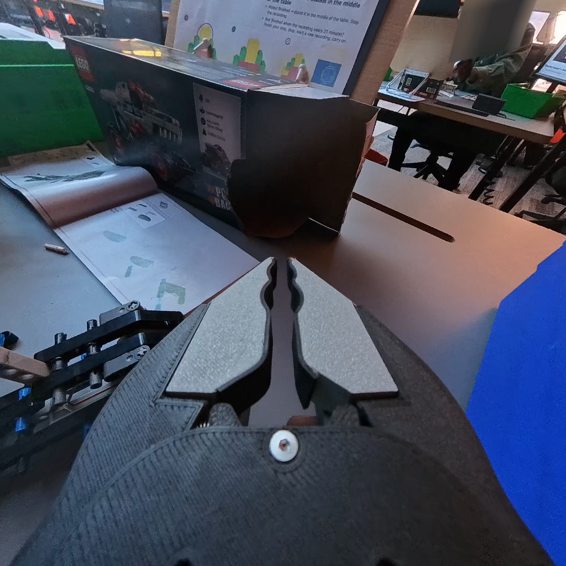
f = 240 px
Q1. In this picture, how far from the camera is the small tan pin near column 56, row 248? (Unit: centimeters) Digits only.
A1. 24.0

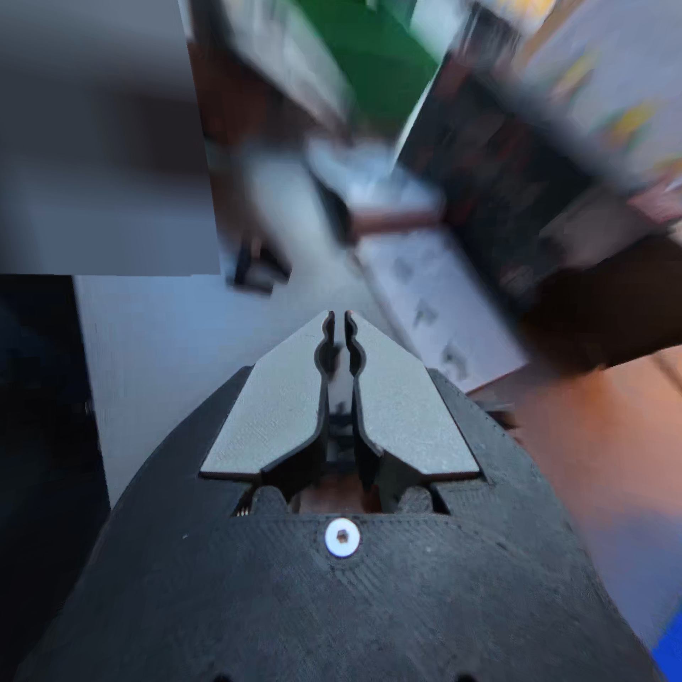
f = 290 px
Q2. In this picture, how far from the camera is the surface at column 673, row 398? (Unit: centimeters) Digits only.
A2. 34.6

